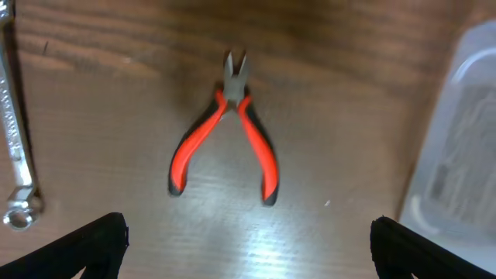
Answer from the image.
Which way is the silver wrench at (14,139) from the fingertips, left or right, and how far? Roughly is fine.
Something like 17 cm left.
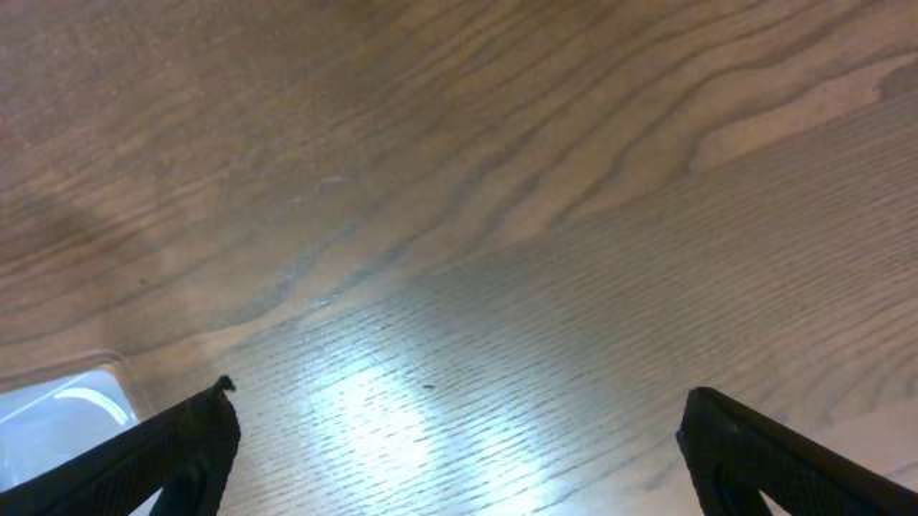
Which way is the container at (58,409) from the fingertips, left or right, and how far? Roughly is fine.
Something like 22 cm left.
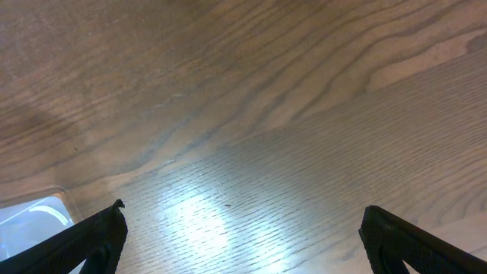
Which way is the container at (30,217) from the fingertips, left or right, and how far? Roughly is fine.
Something like 22 cm left.
